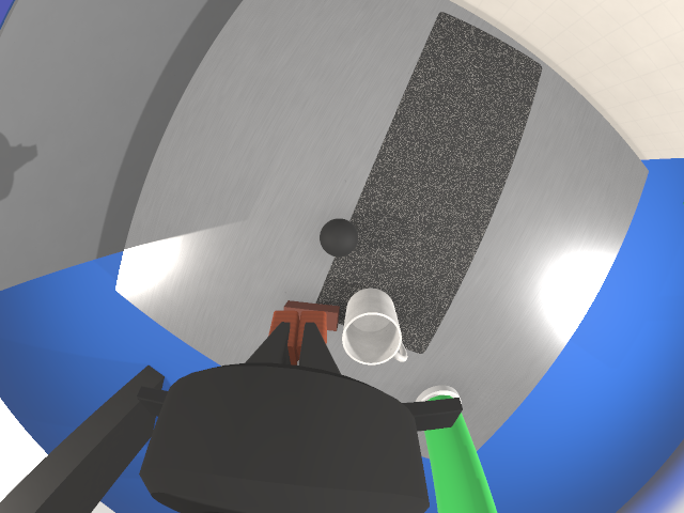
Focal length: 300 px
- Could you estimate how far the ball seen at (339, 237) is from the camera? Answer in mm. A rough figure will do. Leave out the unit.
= 412
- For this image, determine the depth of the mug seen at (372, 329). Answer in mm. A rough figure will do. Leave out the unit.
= 491
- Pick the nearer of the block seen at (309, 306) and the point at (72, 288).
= block seen at (309, 306)
